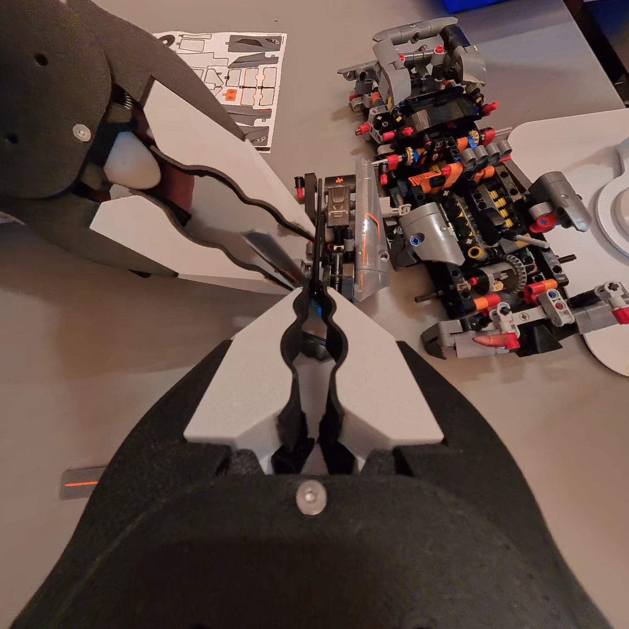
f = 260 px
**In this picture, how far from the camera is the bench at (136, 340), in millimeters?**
201 mm

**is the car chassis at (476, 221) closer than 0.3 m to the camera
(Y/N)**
Y

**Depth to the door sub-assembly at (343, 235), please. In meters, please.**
0.179 m

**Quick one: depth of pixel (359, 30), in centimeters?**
28.3 cm

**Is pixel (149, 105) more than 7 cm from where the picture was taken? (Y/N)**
Y

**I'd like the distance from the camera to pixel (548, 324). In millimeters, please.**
171 mm

